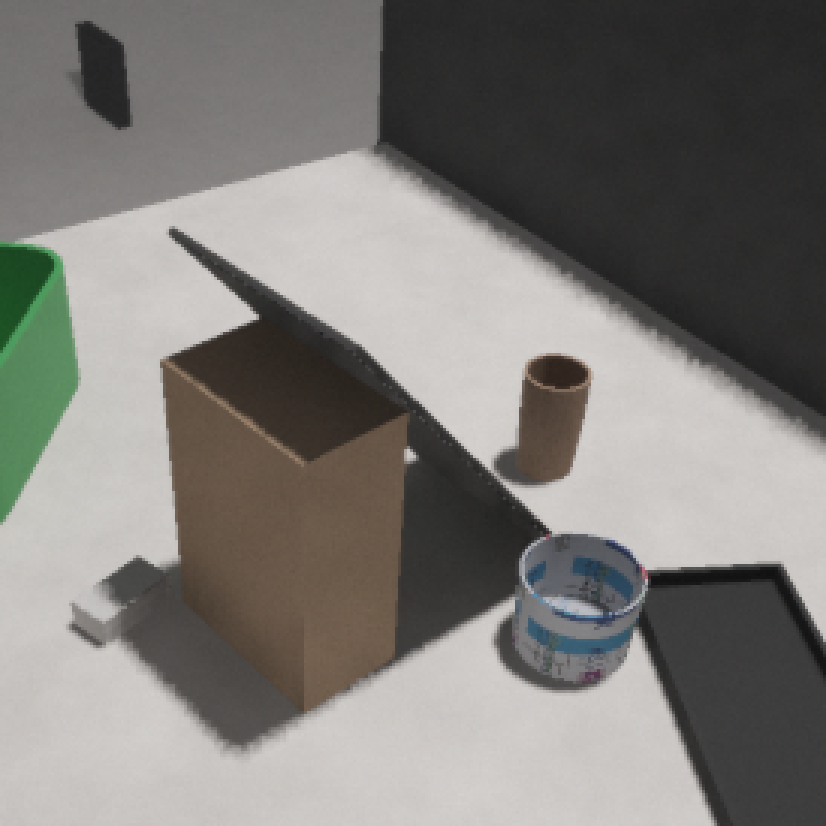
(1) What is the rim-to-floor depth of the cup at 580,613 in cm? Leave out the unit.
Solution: 3.9
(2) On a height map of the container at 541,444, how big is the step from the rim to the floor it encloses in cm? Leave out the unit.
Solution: 6.0
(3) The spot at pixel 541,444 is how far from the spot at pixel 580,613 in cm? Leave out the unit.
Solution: 11.2
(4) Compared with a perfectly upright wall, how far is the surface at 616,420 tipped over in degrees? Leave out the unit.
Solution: 90
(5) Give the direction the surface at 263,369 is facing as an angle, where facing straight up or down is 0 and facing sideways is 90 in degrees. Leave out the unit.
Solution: 0
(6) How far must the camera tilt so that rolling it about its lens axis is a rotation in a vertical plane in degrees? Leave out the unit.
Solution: 35
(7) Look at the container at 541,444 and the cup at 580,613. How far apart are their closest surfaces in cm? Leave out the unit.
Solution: 9.2
